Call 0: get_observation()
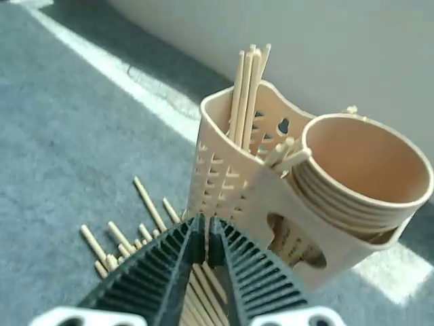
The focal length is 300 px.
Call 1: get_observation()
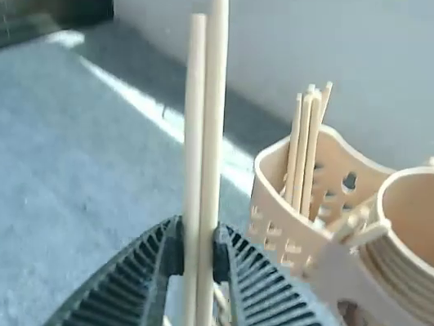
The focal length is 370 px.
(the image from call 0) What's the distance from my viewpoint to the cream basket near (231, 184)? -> 22 cm.
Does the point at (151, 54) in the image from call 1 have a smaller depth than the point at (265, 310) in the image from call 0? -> No.
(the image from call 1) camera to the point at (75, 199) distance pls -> 39 cm.
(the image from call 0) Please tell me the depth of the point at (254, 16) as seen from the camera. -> 44 cm.
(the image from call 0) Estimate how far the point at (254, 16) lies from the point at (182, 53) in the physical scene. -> 16 cm.
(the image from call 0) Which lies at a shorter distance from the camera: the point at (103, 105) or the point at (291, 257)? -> The point at (291, 257).
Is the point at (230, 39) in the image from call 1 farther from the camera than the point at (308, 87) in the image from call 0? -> Yes.
